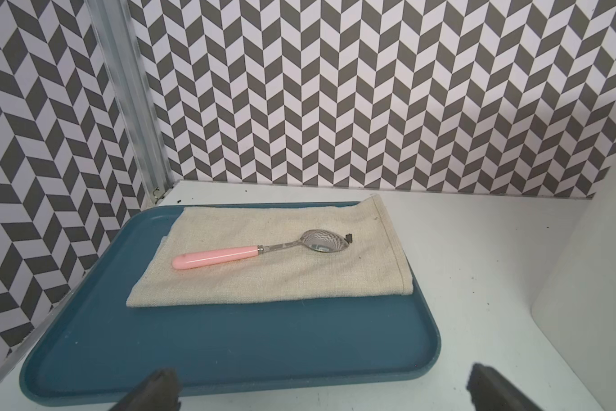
How far must the fingertips go to be at the blue tray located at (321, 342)?
=> Approx. 16.6 centimetres.
How far is the beige cloth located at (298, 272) in front of your fingers, counting only the direction they point?
=> Approx. 17.2 centimetres.
